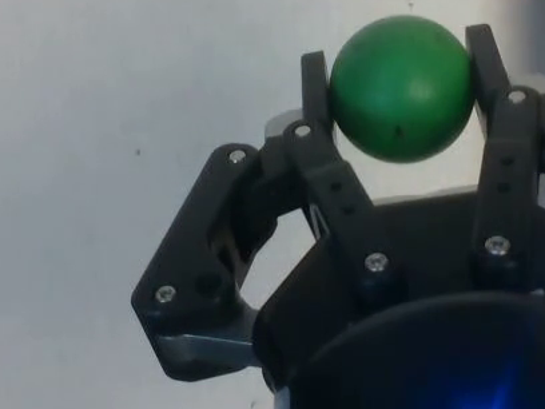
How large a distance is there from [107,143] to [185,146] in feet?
0.140

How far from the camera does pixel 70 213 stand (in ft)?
1.593

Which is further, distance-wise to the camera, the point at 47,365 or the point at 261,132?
the point at 47,365

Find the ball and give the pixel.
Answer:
(400, 88)

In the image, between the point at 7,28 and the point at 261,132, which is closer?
the point at 7,28

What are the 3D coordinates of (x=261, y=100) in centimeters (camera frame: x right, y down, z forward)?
(-0.6, -5.5, 43.3)

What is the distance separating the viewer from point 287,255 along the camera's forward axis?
0.499 metres

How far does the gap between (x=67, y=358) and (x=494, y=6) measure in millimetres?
361

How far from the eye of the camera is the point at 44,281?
52.0cm

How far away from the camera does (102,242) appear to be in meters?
0.498

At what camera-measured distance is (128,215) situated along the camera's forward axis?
485 millimetres

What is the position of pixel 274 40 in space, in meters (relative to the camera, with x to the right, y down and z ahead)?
(0.001, -0.083, 0.412)

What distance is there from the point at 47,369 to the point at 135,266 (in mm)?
118

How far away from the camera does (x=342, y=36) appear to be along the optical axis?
0.409 m

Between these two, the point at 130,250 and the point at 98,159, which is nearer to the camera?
the point at 98,159

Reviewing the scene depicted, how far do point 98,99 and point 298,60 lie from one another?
0.360 ft

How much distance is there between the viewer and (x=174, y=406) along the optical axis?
1.934 ft

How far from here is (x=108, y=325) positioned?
542 millimetres
